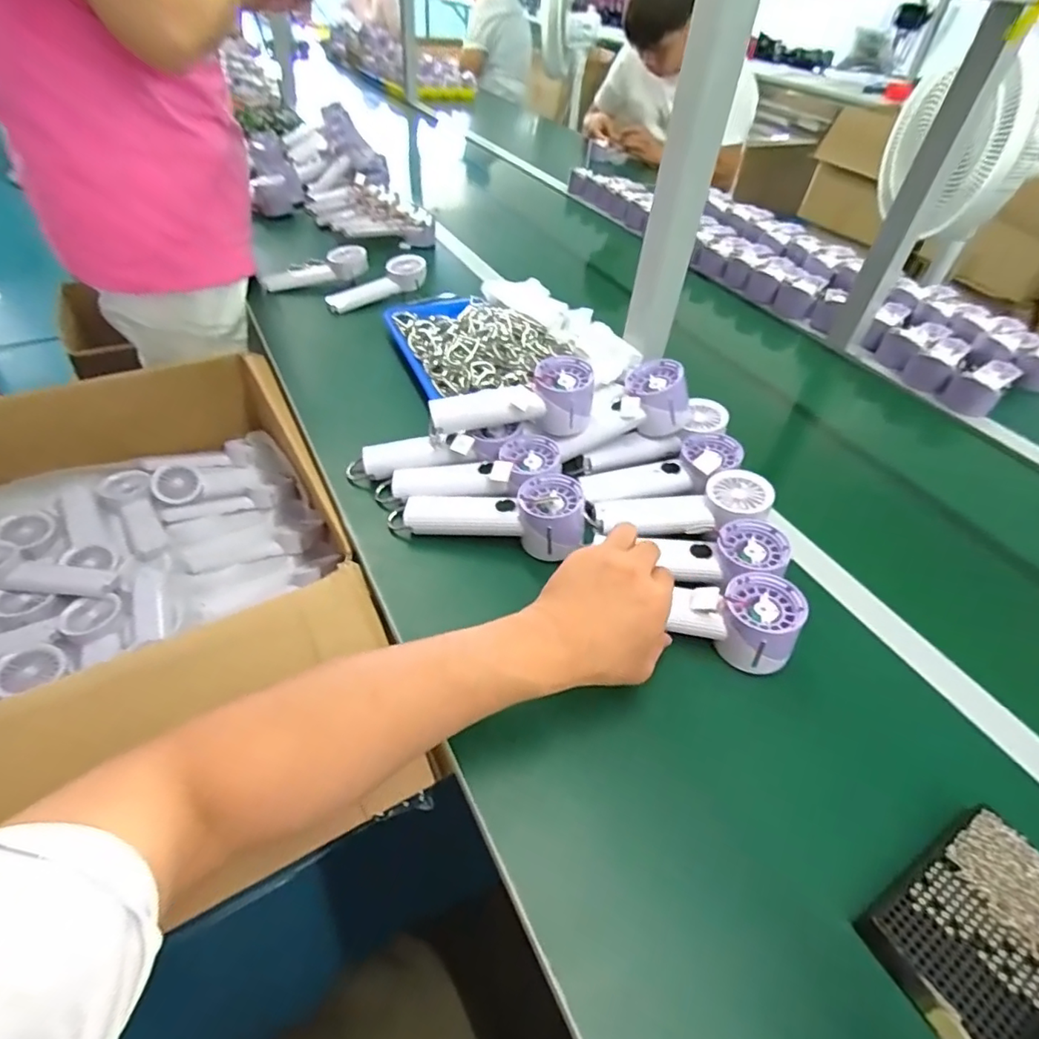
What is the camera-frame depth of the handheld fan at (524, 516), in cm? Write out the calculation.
Edges: (401, 518), (587, 518)
Physical span across the view: about 18.3 cm
Span in pixels = 587 - 401 = 186 px
Focal length: about 570 px
Depth = focal length * physical span / span in pixels = 570 * 18.3 / 186 = 56.1 cm
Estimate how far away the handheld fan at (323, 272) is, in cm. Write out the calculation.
Edges: (259, 278), (368, 262)
Physical span across the view: about 18.6 cm
Span in pixels = sqrt((368 - 259)^2 + (278 - 262)^2) = 110 px
Depth = focal length * physical span / span in pixels = 570 * 18.6 / 110 = 96.4 cm
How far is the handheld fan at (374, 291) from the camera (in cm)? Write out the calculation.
Edges: (325, 299), (427, 266)
Physical span across the view: about 17.4 cm
Span in pixels = sqrt((427 - 325)^2 + (299 - 266)^2) = 107 px
Depth = focal length * physical span / span in pixels = 570 * 17.4 / 107 = 92.7 cm
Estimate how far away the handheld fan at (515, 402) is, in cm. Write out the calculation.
Edges: (431, 401), (592, 404)
Physical span across the view: about 17.3 cm
Span in pixels = sqrt((592 - 431)^2 + (404 - 401)^2) = 161 px
Depth = focal length * physical span / span in pixels = 570 * 17.3 / 161 = 61.2 cm
